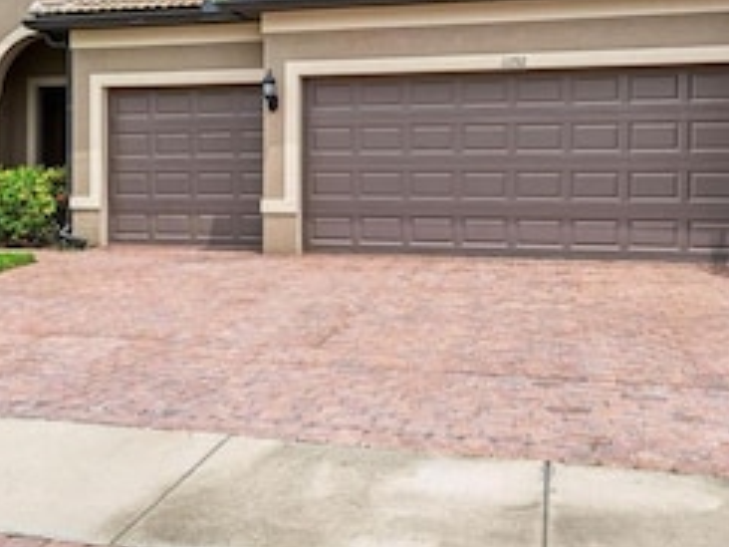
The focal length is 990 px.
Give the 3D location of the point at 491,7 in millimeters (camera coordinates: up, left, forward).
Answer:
(3495, -1638, 13009)

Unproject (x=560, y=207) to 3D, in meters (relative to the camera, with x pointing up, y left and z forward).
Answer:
(0.88, -2.49, 13.20)

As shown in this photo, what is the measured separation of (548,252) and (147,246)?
5812 mm

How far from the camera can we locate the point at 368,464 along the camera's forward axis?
16.7ft

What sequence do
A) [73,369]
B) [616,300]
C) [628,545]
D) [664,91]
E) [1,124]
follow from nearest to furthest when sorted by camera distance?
[628,545], [73,369], [616,300], [664,91], [1,124]

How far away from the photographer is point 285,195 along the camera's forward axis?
13.7m

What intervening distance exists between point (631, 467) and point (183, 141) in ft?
35.4

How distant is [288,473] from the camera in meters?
4.91

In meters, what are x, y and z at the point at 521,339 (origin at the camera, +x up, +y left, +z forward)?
(-0.51, -1.23, 8.28)

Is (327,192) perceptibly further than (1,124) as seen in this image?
No

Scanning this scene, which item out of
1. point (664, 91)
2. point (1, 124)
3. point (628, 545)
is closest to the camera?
point (628, 545)

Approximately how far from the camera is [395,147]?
44.5ft

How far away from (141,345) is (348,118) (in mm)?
6524

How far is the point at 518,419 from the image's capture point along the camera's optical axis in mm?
5983

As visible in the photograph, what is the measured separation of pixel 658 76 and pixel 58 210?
876 cm

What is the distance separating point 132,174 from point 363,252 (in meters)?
3.90

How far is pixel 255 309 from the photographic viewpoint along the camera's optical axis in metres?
9.59

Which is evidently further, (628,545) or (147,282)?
(147,282)

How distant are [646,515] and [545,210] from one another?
9011 mm

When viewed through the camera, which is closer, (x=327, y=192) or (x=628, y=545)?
(x=628, y=545)

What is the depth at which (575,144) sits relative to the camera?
1311 centimetres

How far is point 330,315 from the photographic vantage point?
9286 mm

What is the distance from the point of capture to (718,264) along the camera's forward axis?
12.8 metres
